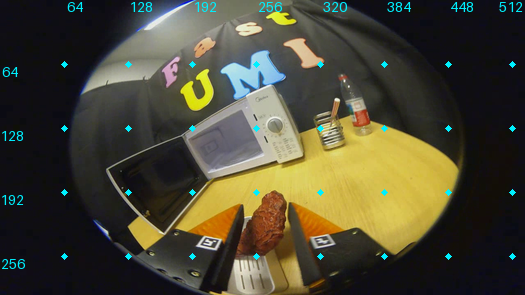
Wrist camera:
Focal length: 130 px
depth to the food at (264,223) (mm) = 117
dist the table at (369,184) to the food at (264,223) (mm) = 185
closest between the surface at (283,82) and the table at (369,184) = table at (369,184)
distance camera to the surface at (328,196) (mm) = 203
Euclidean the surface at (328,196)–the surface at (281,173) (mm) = 170
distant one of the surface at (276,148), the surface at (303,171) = surface at (276,148)
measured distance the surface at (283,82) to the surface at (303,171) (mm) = 621
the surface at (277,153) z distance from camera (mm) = 389
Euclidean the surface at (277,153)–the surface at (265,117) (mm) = 123
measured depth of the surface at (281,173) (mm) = 358
